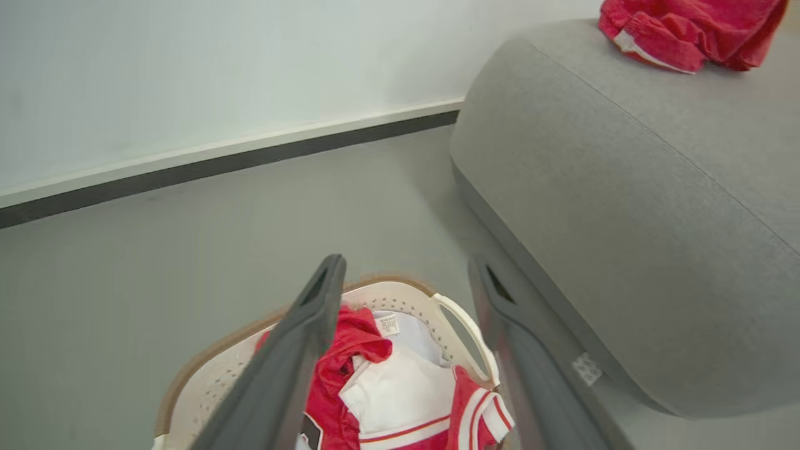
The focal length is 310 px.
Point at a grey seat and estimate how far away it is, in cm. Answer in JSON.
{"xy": [626, 161], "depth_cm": 32.8}
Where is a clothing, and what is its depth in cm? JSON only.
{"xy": [420, 408], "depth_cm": 33.1}
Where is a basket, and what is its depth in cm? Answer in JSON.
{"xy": [395, 294], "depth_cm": 39.2}
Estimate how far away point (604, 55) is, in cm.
36.9
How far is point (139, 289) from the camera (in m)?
0.458
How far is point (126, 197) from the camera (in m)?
0.544
